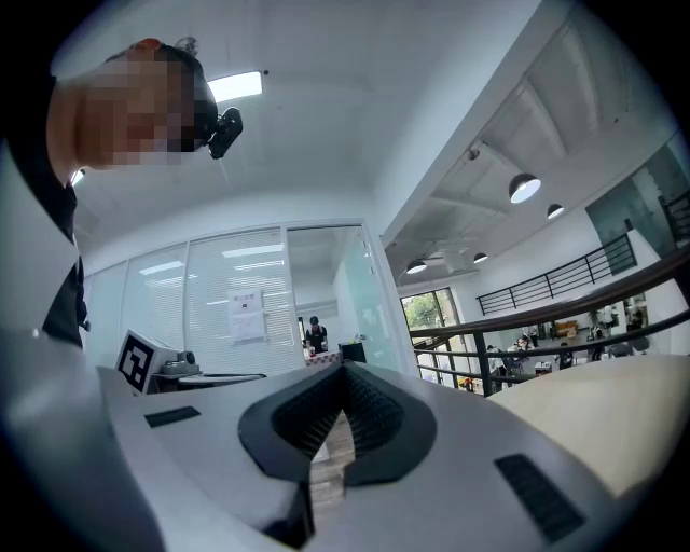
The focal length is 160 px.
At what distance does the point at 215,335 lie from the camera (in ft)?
3.767

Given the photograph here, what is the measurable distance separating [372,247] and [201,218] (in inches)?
78.90

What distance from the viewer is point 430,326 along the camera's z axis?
545.8cm

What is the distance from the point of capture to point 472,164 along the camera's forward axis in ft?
8.004

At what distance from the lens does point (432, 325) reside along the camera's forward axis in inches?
216.02

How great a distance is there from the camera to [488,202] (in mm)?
3531

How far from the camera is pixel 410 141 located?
110.7 centimetres

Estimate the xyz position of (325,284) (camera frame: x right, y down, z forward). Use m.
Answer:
(-0.589, 0.212, 4.366)

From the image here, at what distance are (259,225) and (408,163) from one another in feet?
5.106

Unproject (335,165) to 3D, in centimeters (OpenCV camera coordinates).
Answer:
(-15.7, -158.9, 206.5)

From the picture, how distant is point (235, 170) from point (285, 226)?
1.236 m

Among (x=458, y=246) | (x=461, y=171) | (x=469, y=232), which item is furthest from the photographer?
(x=469, y=232)

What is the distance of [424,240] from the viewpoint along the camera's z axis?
4.537 meters

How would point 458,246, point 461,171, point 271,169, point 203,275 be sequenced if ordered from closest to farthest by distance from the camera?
point 203,275
point 271,169
point 461,171
point 458,246

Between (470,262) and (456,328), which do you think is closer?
(456,328)

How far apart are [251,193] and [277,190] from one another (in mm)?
317

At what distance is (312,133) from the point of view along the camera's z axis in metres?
1.635

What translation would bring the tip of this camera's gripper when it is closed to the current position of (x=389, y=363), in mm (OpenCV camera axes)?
(468, 889, 1489)

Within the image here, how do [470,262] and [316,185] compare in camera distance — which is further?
[470,262]

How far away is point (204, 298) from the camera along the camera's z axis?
121.3cm

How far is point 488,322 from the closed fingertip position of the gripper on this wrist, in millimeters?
1161

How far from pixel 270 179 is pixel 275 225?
763 millimetres

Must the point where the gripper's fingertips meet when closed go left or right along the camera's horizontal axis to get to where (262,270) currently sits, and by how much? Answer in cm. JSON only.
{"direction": "left", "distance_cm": 78.5}

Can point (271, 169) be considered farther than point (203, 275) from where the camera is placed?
Yes

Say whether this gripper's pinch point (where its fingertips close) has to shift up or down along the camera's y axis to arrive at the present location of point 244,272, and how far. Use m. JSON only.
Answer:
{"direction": "up", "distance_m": 0.091}

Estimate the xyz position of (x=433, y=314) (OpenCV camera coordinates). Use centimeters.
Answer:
(328.7, 143.6, 563.1)

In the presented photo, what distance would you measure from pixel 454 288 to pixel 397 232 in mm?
5358
